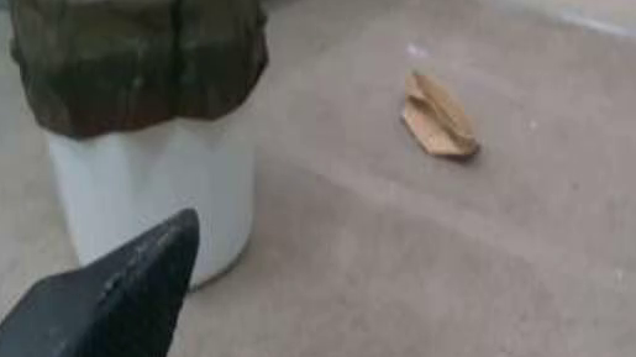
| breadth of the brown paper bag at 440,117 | 0.088 metres |
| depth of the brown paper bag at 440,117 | 0.994 metres |
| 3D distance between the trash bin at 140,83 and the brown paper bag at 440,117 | 0.540 metres |
